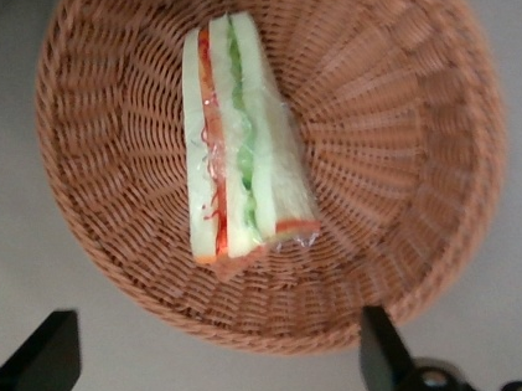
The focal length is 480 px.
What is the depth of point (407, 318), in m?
0.308
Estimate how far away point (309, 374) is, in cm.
40.5
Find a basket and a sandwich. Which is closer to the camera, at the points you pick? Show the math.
Basket: at (430, 98), depth ≈ 30.2 cm
Sandwich: at (238, 149), depth ≈ 27.2 cm
Comparison: 27.2 < 30.2
Closer to the camera: sandwich
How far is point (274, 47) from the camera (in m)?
0.320
